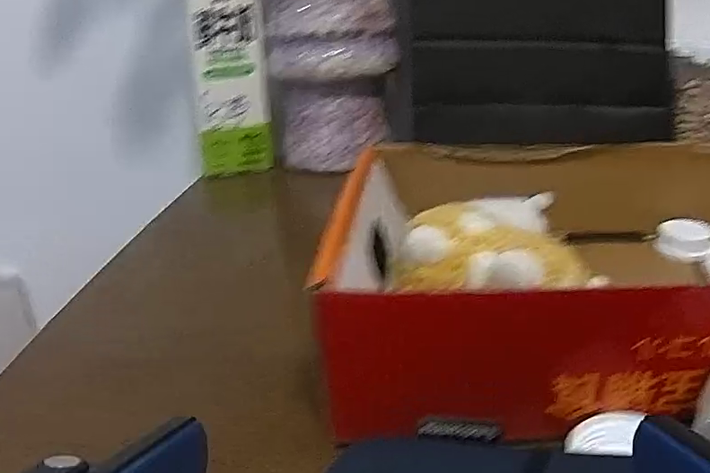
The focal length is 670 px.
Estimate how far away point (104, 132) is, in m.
0.788
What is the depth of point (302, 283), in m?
0.433
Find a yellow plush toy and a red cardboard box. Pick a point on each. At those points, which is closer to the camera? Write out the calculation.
Yellow plush toy: pixel (488, 243), depth ≈ 33.7 cm
Red cardboard box: pixel (528, 361), depth ≈ 24.9 cm
Comparison: 24.9 < 33.7
Answer: red cardboard box
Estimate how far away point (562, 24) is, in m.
0.620
